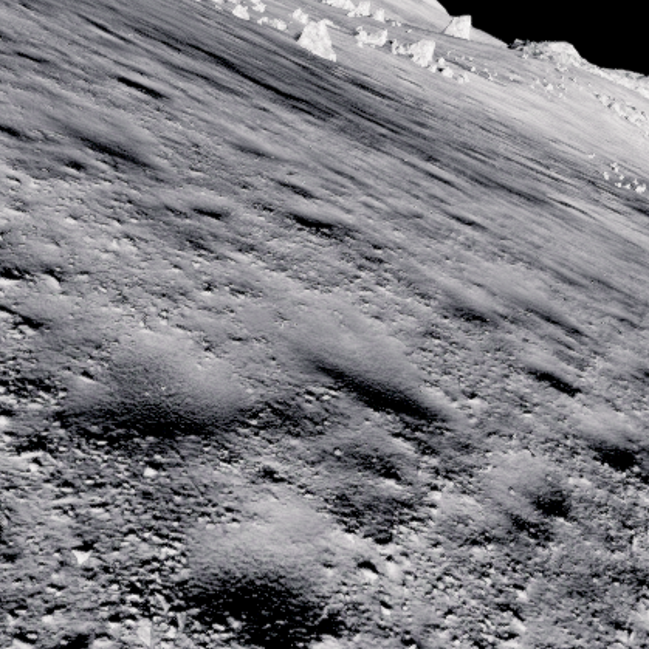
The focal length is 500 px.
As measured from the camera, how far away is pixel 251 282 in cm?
438

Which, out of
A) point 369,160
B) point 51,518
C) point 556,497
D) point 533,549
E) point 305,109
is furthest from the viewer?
point 305,109

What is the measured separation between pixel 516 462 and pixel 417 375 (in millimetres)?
1038

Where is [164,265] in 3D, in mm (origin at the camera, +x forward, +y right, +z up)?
(4068, -1272, 447)

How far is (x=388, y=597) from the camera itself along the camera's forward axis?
7.51 ft

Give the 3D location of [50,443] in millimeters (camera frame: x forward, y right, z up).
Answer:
(2332, -1300, -576)

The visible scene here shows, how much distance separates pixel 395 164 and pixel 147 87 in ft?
16.9

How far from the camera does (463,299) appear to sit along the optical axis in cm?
604

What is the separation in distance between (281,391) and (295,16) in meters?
34.1

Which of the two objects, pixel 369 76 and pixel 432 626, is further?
pixel 369 76

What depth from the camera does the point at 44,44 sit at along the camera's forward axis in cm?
796

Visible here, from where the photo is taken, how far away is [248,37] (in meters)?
18.8

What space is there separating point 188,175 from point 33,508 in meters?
4.54

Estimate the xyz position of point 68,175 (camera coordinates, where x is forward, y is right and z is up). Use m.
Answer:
(4.73, -2.31, 1.32)

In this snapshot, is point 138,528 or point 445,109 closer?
point 138,528

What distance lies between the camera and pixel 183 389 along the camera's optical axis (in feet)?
9.74

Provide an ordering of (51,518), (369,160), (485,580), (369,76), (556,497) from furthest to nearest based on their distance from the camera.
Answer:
(369,76), (369,160), (556,497), (485,580), (51,518)

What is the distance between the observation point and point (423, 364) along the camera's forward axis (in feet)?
14.2

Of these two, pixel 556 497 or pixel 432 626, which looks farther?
pixel 556 497

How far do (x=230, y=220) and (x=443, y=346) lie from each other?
2530mm

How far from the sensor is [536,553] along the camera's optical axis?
2.90 meters

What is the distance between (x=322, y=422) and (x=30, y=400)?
1.65 m

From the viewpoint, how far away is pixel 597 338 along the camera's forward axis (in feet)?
22.4
